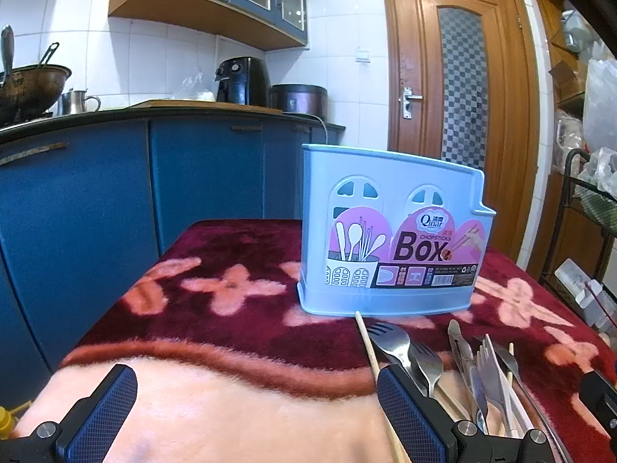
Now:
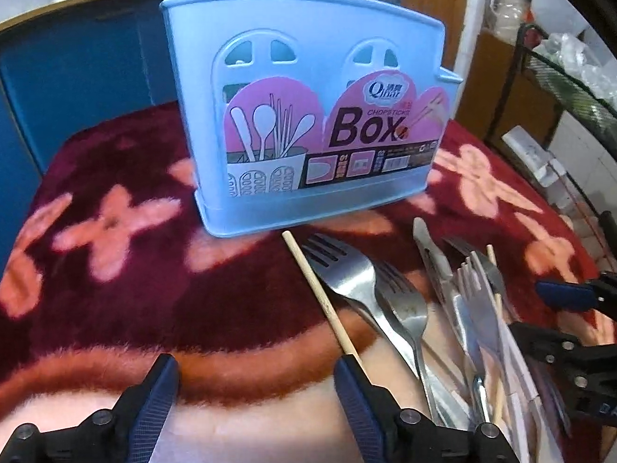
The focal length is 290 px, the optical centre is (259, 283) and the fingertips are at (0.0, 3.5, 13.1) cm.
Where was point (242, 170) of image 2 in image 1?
[336, 265]
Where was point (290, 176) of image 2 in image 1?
[366, 276]
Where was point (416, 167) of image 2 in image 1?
[459, 286]
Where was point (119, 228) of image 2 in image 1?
[238, 290]
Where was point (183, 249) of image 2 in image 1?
[283, 313]
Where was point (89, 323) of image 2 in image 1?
[204, 333]
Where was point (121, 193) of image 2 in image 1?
[242, 270]
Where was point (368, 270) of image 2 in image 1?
[407, 340]
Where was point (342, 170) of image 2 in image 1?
[402, 279]
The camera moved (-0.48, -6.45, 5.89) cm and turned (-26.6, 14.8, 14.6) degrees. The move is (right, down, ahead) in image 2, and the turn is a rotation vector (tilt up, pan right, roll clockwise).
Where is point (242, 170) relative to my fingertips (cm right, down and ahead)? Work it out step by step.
Same point in image 1: (336, 265)
Lens distortion: too large to triangulate
Depth by eye: about 14.4 cm
Right of the camera: about -0.9 cm
Down from the camera: about -5.9 cm
From the fingertips = (right, down, depth) - fingertips = (-0.9, -5.9, 14.4) - (0.0, 3.5, 13.1) = (-0.9, -9.4, 1.3) cm
Would closing now pinch that exact spot? no
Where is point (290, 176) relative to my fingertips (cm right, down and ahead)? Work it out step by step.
Same point in image 1: (366, 276)
Lens distortion: too large to triangulate
Depth by eye: about 15.4 cm
Right of the camera: about 1.7 cm
Down from the camera: about -6.0 cm
From the fingertips = (right, down, depth) - fingertips = (1.7, -6.0, 15.4) - (0.0, 3.5, 13.1) = (1.7, -9.5, 2.3) cm
Would closing now pinch that exact spot? no
